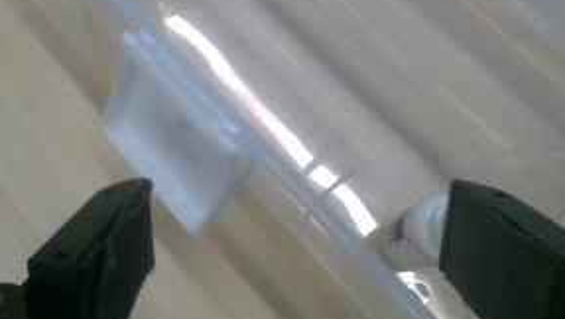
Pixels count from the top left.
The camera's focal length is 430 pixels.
Input: I need to know: is the surface at (390, 235) over 40 cm from the camera? (Y/N)
Output: N
Input: Say the depth of the surface at (434, 150).
Output: 25.3 cm
Input: Is it more than 40 cm from the camera to the surface at (394, 91)? (Y/N)
Output: N
Input: Assess if the surface at (378, 20) is at a larger distance from the camera than the surface at (60, 207). (Y/N)
Output: Y
Input: How far away from the viewer does the surface at (71, 46) sit?
Output: 25.9 cm
Input: What's the z-distance of the surface at (538, 105) from the camera?
Output: 26.5 cm
